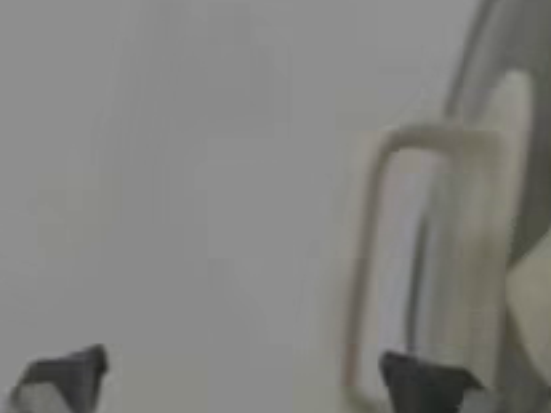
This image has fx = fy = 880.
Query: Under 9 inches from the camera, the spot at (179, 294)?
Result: No
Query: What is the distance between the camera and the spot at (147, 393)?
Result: Roughly 22.4 inches
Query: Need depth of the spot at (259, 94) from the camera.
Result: Roughly 23.0 inches
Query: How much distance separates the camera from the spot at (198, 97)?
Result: Roughly 22.9 inches
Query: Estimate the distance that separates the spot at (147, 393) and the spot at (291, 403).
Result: Roughly 3.7 inches
